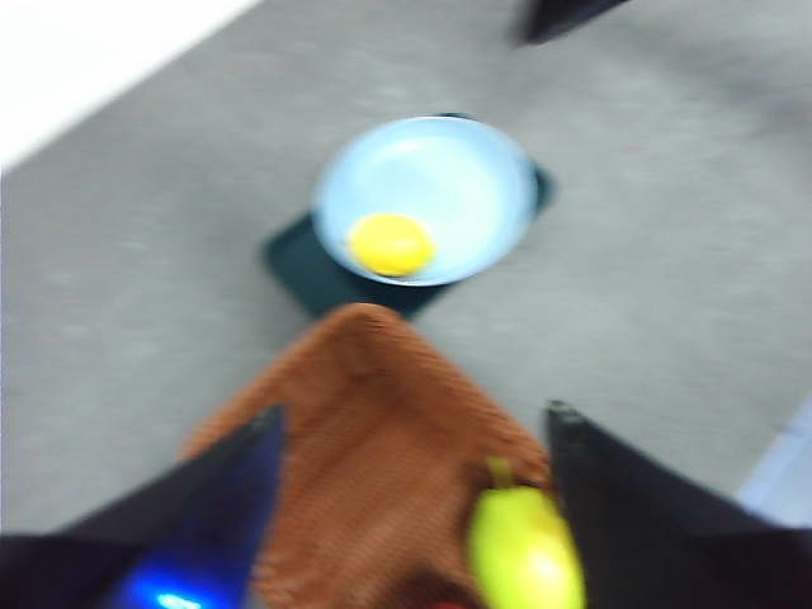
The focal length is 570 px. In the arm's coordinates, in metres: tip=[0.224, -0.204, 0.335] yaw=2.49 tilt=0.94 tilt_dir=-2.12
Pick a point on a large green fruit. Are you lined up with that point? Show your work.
Large green fruit: pixel (528, 553)
Spot straight below the gripper: (480, 586)
Offset right in the picture: about 0.030 m
Offset up in the picture: about 0.014 m
Picture right, in the arm's axes = (cos(yaw), sin(yaw)) = (cos(2.49), sin(2.49)) = (-0.795, 0.606)
Picture up, in the arm's axes = (-sin(yaw), cos(yaw)) = (-0.606, -0.795)
Move = offset right * picture right + offset up * picture up = 0.030 * (-0.795, 0.606) + 0.014 * (-0.606, -0.795) = (-0.032, 0.007) m
Target = tip + move = (0.224, -0.204) + (-0.032, 0.007) = (0.192, -0.197) m
Length of the move = sqrt((-0.032)^2 + 0.007^2) = 0.033 m
Lined up (within 0.02 m)? 0.033 >= 0.02, so no
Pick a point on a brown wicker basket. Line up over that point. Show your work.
Brown wicker basket: pixel (368, 433)
Spot straight below the gripper: (480, 586)
Offset right in the picture: about -0.085 m
Offset up in the picture: about 0.119 m
Picture right, in the arm's axes = (cos(yaw), sin(yaw)) = (cos(2.49), sin(2.49)) = (-0.795, 0.606)
Picture up, in the arm's axes = (-sin(yaw), cos(yaw)) = (-0.606, -0.795)
Move = offset right * picture right + offset up * picture up = -0.085 * (-0.795, 0.606) + 0.119 * (-0.606, -0.795) = (-0.005, -0.146) m
Target = tip + move = (0.224, -0.204) + (-0.005, -0.146) = (0.219, -0.350) m
Length of the move = sqrt((-0.005)^2 + (-0.146)^2) = 0.146 m
Already lined up (within 0.02 m)? 0.146 >= 0.02, so no
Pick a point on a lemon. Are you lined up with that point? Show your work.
Lemon: pixel (391, 245)
Spot straight below the gripper: (480, 586)
Offset right in the picture: about -0.059 m
Offset up in the picture: about 0.265 m
Picture right, in the arm's axes = (cos(yaw), sin(yaw)) = (cos(2.49), sin(2.49)) = (-0.795, 0.606)
Picture up, in the arm's axes = (-sin(yaw), cos(yaw)) = (-0.606, -0.795)
Move = offset right * picture right + offset up * picture up = -0.059 * (-0.795, 0.606) + 0.265 * (-0.606, -0.795) = (-0.114, -0.246) m
Target = tip + move = (0.224, -0.204) + (-0.114, -0.246) = (0.110, -0.450) m
Length of the move = sqrt((-0.114)^2 + (-0.246)^2) = 0.271 m
Lined up (within 0.02 m)? 0.271 >= 0.02, so no
